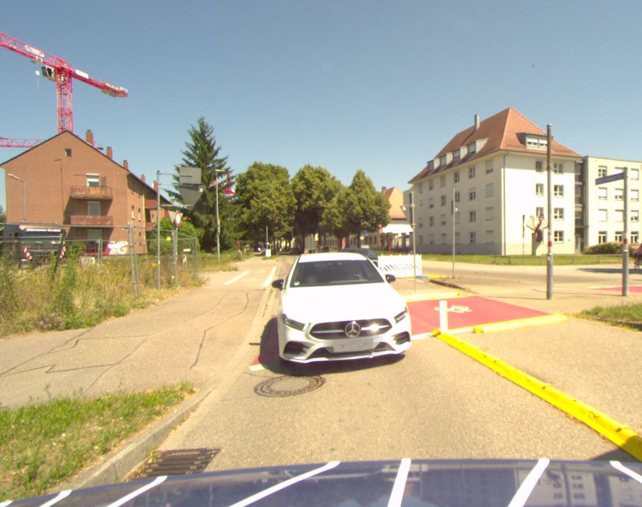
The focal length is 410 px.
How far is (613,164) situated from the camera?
44.3 metres

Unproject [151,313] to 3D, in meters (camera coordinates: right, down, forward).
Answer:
(-3.86, 1.46, 10.94)

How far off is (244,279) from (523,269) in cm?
1689

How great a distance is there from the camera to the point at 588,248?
132ft

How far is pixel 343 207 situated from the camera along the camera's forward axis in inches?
2379

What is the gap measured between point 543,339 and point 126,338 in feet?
24.6

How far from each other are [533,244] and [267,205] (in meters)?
41.4

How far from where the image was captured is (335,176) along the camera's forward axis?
80455 mm

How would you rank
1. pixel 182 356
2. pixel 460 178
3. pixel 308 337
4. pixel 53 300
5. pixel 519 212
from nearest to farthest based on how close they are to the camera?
pixel 308 337 → pixel 182 356 → pixel 53 300 → pixel 519 212 → pixel 460 178

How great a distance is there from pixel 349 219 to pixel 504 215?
65.2 feet

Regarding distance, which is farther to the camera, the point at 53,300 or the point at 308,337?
the point at 53,300

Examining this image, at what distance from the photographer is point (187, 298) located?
44.8 ft

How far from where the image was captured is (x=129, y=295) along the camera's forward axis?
10.8 meters

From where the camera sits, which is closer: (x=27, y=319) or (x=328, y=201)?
(x=27, y=319)

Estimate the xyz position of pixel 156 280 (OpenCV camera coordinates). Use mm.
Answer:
(-4382, 785, 12753)

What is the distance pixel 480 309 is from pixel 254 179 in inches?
3003

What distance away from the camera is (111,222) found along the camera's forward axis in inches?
1773

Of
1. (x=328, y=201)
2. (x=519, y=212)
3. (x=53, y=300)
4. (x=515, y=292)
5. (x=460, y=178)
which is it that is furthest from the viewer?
(x=328, y=201)

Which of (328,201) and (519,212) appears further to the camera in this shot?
(328,201)

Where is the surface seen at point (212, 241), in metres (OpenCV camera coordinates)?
(-12.76, -1.50, 55.77)

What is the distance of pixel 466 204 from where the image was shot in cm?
4935

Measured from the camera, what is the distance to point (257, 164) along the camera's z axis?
8250 centimetres

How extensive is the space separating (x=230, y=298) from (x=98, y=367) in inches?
265
